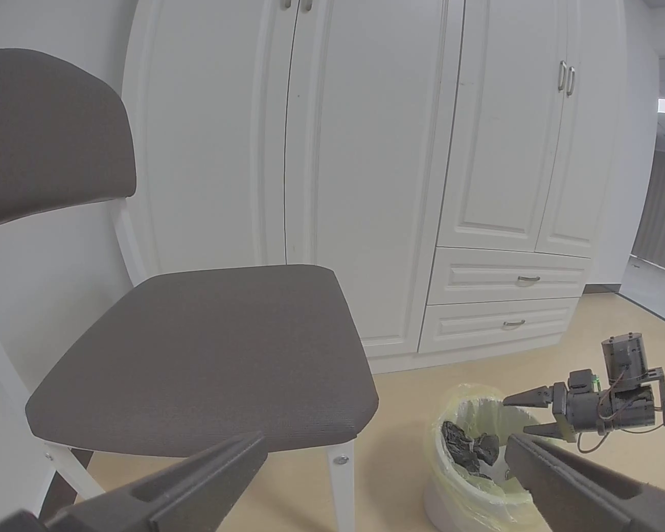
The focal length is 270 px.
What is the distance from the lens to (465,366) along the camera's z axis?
85.3 centimetres

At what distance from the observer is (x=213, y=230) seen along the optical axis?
0.627 metres

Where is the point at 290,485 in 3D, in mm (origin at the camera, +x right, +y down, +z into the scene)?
(-117, 477, 474)

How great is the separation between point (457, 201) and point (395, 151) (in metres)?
0.218

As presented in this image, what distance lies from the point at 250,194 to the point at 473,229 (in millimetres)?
598

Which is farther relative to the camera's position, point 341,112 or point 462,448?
point 341,112

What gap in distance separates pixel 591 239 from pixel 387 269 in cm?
88.9

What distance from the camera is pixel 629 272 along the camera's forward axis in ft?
6.227

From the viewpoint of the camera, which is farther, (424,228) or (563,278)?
(563,278)

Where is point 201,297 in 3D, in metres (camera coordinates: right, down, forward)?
(-0.197, 0.041, 0.383)

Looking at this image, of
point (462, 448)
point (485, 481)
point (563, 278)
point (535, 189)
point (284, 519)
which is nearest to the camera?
point (485, 481)

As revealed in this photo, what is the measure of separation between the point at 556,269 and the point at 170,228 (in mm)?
1238

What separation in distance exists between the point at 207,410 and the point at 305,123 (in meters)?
0.578

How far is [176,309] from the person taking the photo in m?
0.347

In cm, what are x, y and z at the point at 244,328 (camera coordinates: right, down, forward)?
(-10.3, 6.9, 29.9)

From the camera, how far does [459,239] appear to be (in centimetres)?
70.4

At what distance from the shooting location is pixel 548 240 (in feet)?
2.425

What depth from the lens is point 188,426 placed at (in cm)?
17.4

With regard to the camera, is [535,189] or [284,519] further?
[535,189]

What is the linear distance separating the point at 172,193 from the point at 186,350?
18.44 inches

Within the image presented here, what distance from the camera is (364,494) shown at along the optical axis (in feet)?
1.449

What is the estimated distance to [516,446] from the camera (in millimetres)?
64

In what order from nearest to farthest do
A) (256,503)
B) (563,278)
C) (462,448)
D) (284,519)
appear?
1. (462,448)
2. (284,519)
3. (256,503)
4. (563,278)
